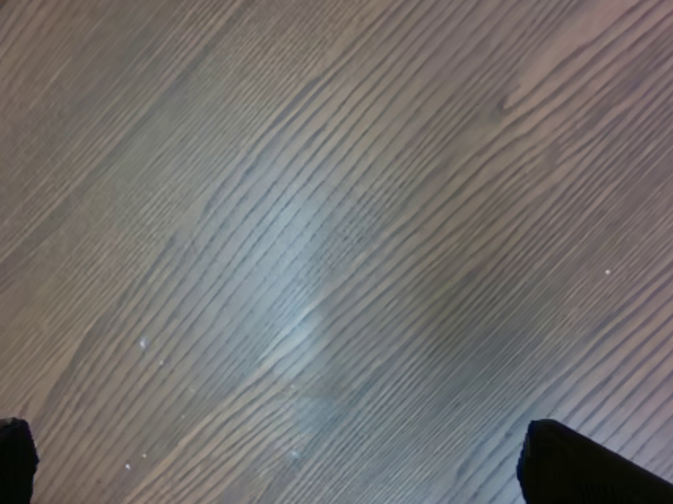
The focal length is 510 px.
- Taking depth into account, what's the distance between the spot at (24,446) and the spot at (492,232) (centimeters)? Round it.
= 36
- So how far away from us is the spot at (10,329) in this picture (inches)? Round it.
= 16
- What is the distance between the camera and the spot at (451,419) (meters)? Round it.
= 0.40
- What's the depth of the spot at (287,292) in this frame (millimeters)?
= 403
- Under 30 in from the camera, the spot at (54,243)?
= Yep.
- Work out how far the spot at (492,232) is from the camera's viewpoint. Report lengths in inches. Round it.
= 16
